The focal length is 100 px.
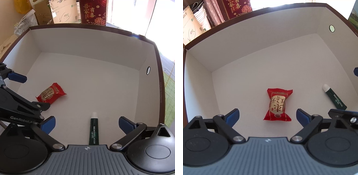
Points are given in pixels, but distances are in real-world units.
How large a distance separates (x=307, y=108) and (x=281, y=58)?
0.124m

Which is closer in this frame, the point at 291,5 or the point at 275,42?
the point at 291,5

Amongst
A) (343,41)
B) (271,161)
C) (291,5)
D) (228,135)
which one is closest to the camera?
(271,161)

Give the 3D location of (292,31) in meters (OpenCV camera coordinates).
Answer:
(0.053, -0.136, 0.212)

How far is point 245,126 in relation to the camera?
183mm

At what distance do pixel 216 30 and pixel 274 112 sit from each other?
18.3 centimetres

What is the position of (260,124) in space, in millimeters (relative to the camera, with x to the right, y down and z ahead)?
(-18, 71, 184)

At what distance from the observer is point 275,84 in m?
0.203

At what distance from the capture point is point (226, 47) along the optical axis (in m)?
0.191

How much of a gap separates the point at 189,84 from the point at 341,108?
304 mm

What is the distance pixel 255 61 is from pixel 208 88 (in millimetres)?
124

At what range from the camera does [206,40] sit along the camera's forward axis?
145 millimetres

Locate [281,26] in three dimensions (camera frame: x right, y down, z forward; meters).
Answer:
(0.025, -0.134, 0.187)

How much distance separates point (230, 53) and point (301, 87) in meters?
0.176

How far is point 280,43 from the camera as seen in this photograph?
23.3cm

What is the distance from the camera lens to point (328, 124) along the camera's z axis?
81 millimetres

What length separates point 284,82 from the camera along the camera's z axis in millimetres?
205

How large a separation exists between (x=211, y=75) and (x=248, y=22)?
0.160 meters

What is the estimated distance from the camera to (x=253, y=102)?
0.195 meters

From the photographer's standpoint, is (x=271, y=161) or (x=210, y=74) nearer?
(x=271, y=161)

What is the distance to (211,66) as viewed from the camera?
0.213m

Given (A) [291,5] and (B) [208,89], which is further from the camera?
(B) [208,89]

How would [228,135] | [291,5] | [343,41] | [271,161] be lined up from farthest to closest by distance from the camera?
1. [343,41]
2. [291,5]
3. [228,135]
4. [271,161]
